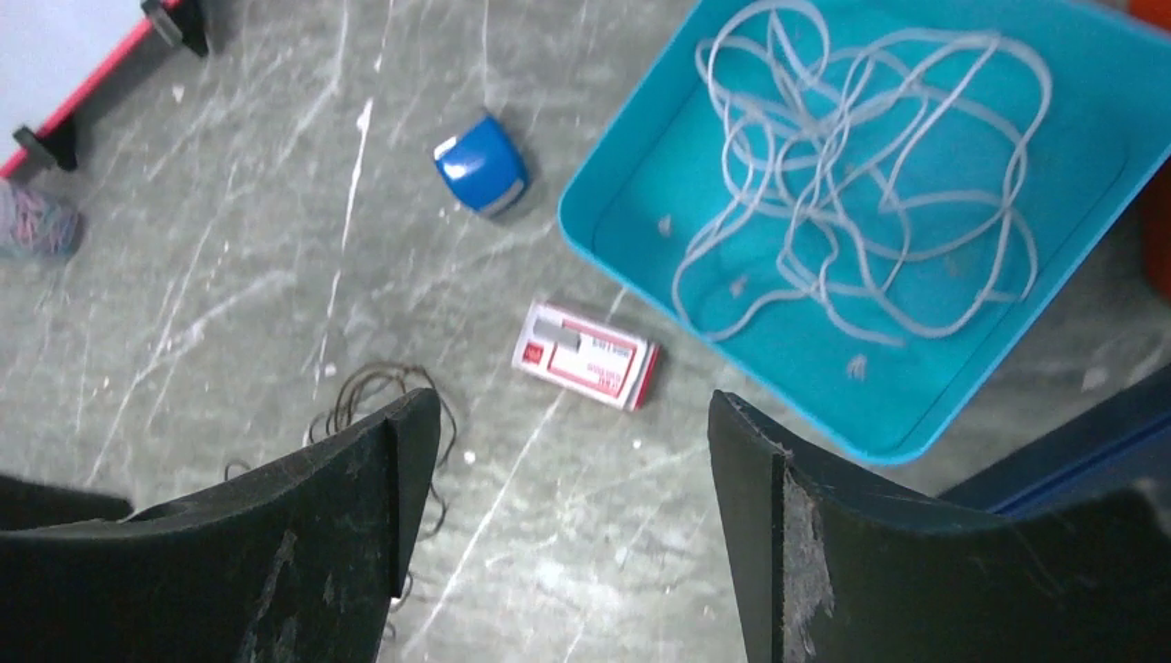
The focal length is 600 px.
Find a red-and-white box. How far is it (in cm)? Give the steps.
Position in the image: (579, 352)
Edges: (520, 332), (650, 380)
Apparent span = sqrt((650 - 520)^2 + (380 - 332)^2) = 139 px
Physical span: about 7.4 cm
Depth = focal length * physical span / apparent span = 600 * 7.4 / 139 = 31.9 cm
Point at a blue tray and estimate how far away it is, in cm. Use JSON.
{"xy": [648, 176], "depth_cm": 31.9}
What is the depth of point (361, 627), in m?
0.098
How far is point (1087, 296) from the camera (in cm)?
25.5
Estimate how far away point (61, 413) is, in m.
0.451
